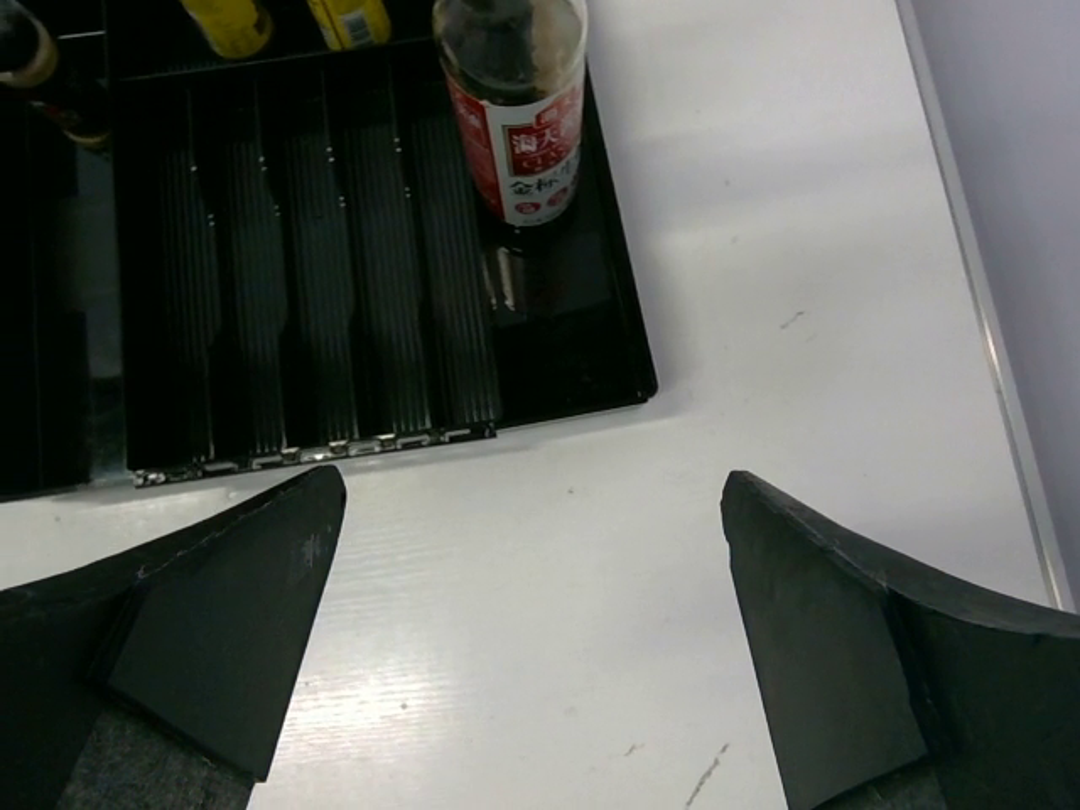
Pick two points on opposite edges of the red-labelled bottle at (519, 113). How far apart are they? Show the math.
Actual size ≈ 5.9 cm
Edges: (456, 113), (581, 113)
Size in the image = 581 − 456 = 125 px
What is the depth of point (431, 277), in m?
0.428
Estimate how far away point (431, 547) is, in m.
0.410
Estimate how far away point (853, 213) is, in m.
0.441
